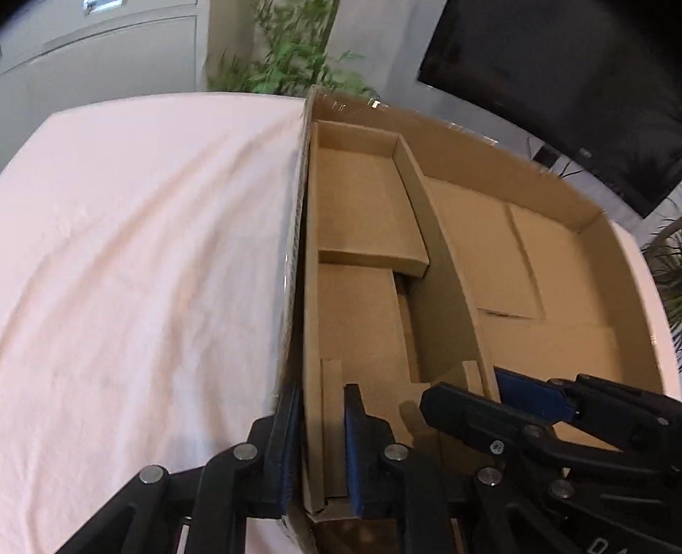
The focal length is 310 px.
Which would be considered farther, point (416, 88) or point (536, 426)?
point (416, 88)

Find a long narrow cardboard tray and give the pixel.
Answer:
[359,315]

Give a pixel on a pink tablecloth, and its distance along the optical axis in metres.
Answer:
[118,265], 0.210 metres

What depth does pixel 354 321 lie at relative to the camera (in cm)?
16.8

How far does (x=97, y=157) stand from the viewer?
0.880 ft

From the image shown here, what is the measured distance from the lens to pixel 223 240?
9.74 inches

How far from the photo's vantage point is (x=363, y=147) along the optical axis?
259 mm

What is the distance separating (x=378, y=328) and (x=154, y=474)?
133mm

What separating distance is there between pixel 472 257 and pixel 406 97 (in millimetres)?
793

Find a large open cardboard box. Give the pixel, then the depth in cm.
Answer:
(544, 225), 36.0 cm

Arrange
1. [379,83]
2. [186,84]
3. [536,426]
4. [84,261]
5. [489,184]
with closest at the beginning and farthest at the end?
[536,426], [84,261], [489,184], [186,84], [379,83]

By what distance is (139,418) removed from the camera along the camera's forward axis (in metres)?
0.16

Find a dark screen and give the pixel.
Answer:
(569, 65)

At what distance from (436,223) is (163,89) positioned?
622 mm

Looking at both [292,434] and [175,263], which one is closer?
[292,434]

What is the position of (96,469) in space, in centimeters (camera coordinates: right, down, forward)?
(-16.4, 12.6, 12.8)

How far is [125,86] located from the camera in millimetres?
438

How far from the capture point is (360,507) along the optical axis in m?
0.06

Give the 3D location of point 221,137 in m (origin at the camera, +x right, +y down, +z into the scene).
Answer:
(-0.137, -0.169, 0.321)

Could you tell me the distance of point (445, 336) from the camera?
0.16 m

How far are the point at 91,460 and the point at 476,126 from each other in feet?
3.82
